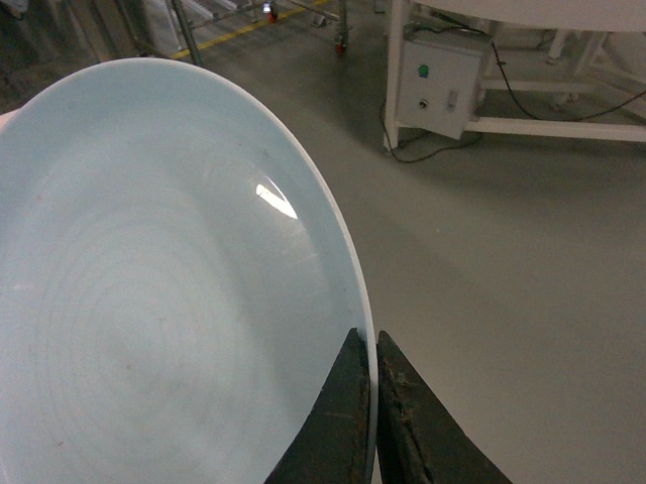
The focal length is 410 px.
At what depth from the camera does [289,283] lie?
106 mm

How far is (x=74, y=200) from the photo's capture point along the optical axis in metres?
0.143

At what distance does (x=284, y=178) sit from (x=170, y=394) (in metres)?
0.076

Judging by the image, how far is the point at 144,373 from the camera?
0.129 meters

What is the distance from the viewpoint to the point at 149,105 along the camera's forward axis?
128mm

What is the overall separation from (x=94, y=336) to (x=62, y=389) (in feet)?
0.069

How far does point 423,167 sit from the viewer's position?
1.585m

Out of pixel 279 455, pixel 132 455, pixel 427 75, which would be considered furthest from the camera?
pixel 427 75

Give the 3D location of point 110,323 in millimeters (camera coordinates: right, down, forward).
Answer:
(-74, 24, 136)

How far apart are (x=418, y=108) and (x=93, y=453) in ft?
4.799

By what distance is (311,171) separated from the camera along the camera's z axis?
0.303 feet

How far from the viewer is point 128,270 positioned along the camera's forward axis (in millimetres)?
136

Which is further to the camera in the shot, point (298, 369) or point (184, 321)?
point (184, 321)

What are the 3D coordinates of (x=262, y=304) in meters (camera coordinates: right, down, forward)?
(-0.018, 0.014, 0.110)

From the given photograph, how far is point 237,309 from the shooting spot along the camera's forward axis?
12.1 centimetres

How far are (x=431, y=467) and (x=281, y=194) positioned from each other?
0.074 metres

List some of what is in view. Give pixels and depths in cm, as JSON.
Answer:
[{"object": "blue tray", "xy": [152, 301], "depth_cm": 13.1}]

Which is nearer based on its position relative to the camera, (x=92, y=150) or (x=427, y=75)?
(x=92, y=150)
